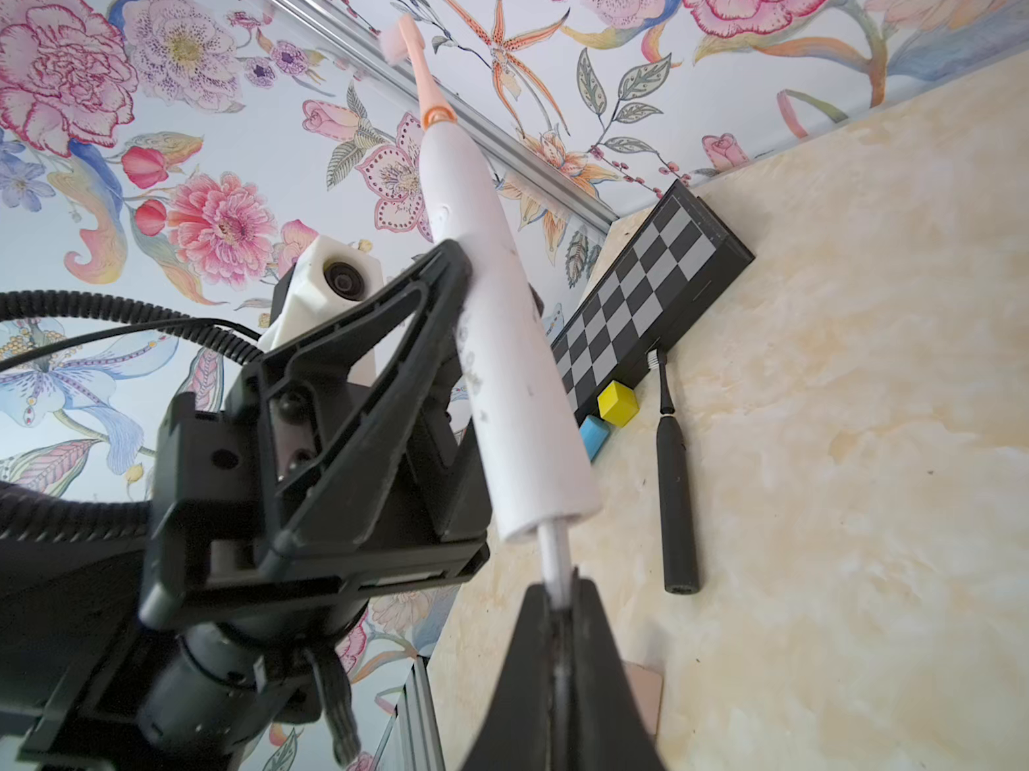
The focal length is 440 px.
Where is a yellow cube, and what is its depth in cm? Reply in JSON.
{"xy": [620, 407], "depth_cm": 45.2}
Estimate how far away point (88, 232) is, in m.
0.521
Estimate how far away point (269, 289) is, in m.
0.601
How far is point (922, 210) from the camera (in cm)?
28.9
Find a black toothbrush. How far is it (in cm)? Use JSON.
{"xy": [681, 580], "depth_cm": 30.4}
